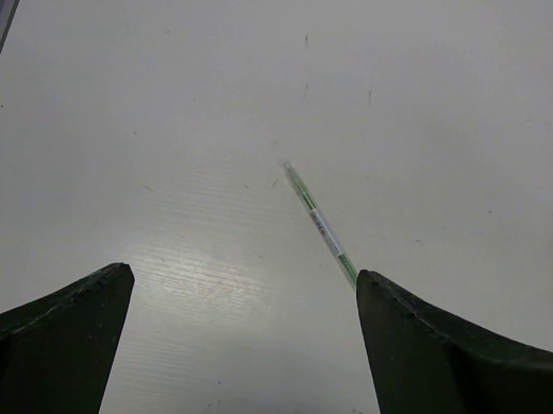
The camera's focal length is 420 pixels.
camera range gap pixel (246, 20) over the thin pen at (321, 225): 5.8 cm
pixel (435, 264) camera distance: 38.0 cm
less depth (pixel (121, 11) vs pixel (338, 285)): pixel (338, 285)
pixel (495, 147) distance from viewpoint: 41.8 cm
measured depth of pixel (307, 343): 35.2 cm
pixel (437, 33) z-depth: 44.9 cm
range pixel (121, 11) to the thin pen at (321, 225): 29.8 cm
